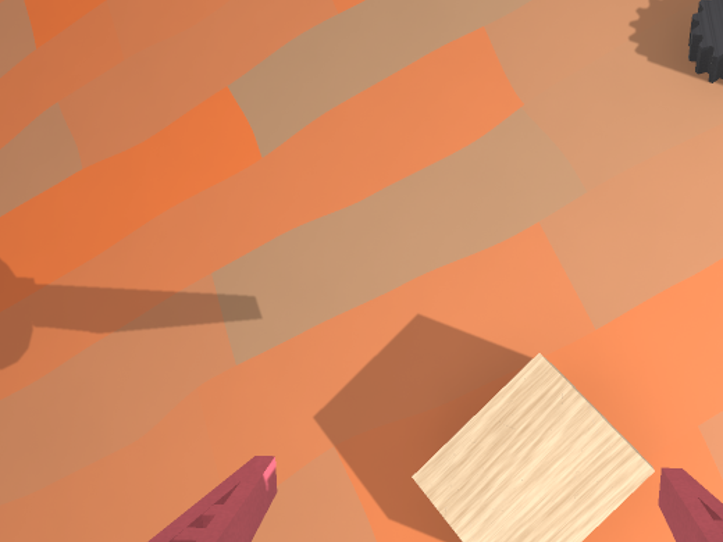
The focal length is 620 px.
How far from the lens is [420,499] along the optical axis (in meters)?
0.274

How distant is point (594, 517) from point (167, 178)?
301 millimetres

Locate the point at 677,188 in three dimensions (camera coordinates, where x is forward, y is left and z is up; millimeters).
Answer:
(260, -142, 37)

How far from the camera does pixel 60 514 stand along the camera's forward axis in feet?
1.162

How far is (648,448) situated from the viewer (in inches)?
9.42

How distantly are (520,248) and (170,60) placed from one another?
262 mm

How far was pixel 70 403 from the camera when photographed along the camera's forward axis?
14.63 inches

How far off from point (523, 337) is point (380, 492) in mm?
97

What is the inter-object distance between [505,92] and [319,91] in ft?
0.357

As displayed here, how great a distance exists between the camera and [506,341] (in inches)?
10.86

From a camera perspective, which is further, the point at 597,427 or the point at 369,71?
the point at 369,71

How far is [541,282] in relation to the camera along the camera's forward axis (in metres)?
0.276

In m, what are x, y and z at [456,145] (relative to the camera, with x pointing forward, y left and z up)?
(0.313, -0.049, 0.064)

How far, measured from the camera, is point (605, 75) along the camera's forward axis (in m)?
0.288

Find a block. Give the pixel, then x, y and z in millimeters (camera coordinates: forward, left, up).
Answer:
(531, 477), at (214, -61, -74)

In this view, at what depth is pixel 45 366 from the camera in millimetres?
387
